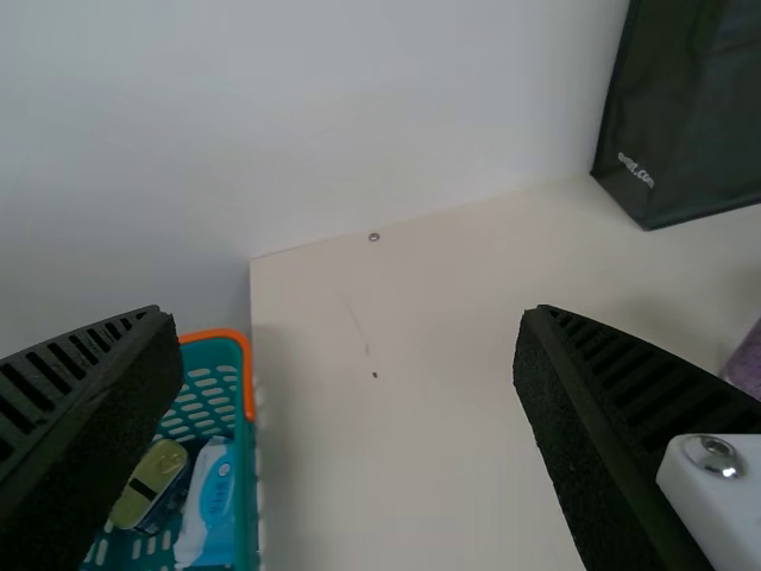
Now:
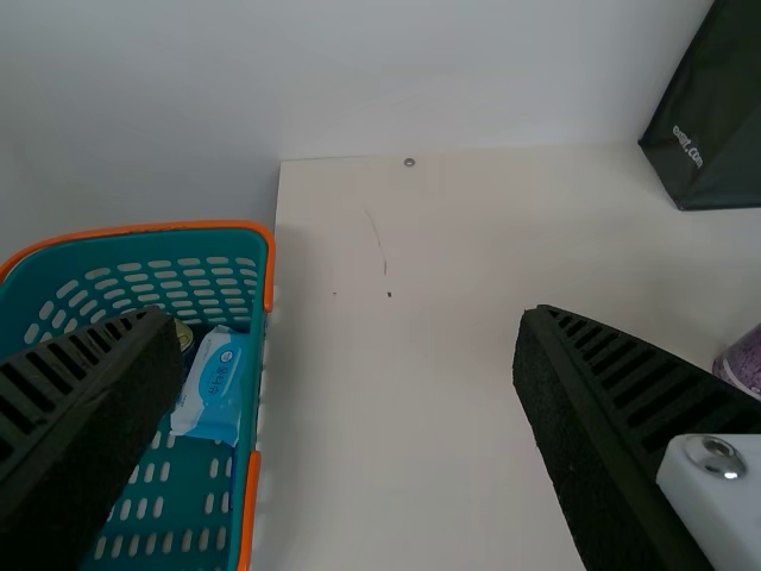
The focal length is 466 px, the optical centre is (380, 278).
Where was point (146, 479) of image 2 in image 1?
out of view
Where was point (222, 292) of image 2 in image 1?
[210, 402]
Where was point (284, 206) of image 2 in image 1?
[258, 304]
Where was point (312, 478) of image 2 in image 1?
out of view
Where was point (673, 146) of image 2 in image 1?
[622, 172]
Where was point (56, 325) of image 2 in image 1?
hidden
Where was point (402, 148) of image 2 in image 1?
[363, 223]
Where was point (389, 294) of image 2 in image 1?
[375, 375]
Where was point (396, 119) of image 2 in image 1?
[352, 199]
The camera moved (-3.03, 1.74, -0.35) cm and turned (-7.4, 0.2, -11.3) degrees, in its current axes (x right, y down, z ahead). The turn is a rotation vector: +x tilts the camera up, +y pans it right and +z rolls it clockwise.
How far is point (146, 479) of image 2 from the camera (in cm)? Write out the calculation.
Same point in image 1: out of view, so can't triangulate
Estimated depth ≈ 51.7 cm
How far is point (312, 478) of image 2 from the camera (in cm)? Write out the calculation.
Same point in image 1: out of view, so can't triangulate
Estimated depth ≈ 38.8 cm
